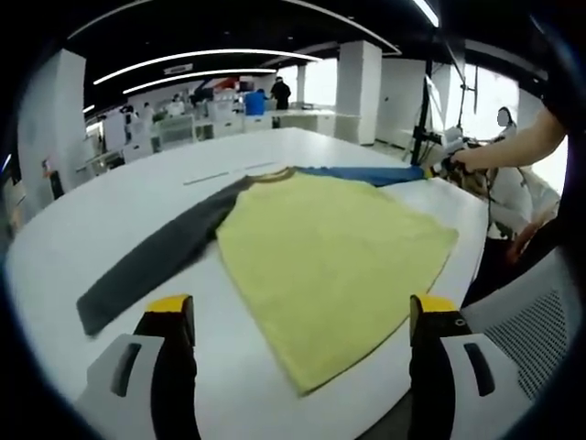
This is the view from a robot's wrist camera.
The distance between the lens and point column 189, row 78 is 4.33 m.
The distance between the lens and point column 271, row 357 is 0.14 m.
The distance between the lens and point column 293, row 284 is 0.22 m.
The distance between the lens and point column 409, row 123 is 3.80 m.
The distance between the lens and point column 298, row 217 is 0.32 m.
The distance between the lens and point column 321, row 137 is 0.92 m.
